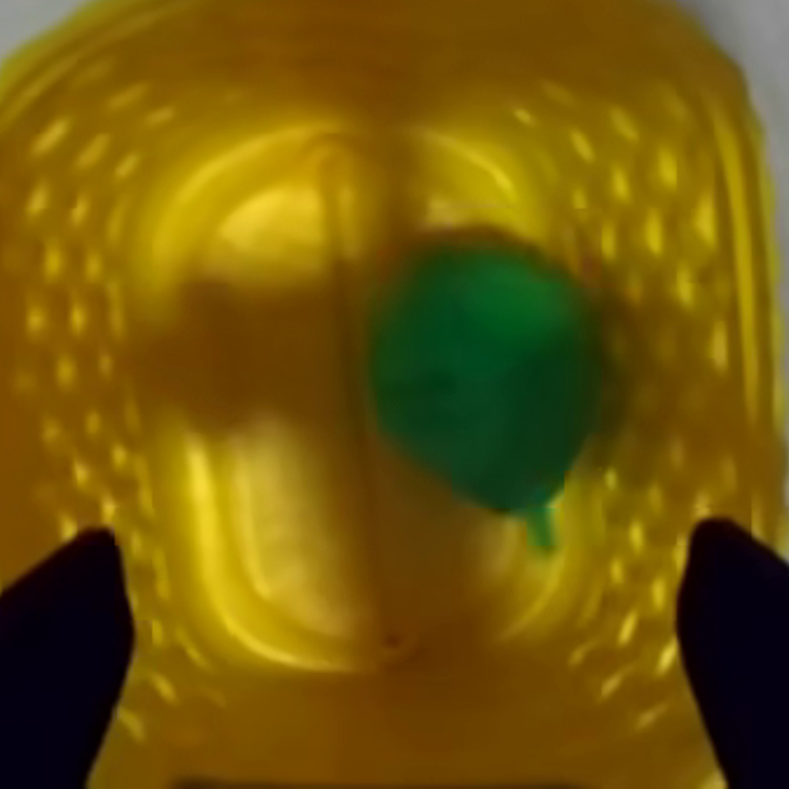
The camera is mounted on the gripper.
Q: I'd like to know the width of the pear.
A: About 7.4 cm.
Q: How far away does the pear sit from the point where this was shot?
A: About 25.6 cm.
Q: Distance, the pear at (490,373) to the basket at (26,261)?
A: About 12.8 cm.
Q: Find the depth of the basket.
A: About 20.2 cm.
